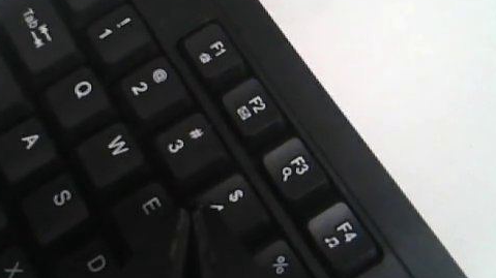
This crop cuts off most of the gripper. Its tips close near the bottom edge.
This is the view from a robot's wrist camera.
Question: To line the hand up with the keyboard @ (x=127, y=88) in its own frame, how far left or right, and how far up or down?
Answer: You'd move 1.6 cm to the left and 3.6 cm up.

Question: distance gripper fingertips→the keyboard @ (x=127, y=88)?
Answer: 5.0 cm away.

